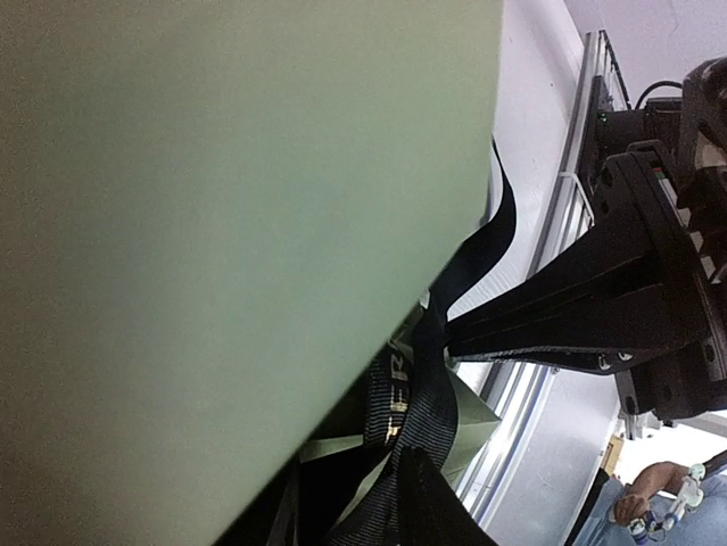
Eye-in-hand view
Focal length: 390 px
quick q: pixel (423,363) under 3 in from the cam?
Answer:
No
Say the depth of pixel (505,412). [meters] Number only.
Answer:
0.273
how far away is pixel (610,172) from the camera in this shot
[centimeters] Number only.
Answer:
12.1
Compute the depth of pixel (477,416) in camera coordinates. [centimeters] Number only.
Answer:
12.2
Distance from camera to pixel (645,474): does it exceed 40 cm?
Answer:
Yes
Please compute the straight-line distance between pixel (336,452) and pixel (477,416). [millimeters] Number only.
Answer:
57
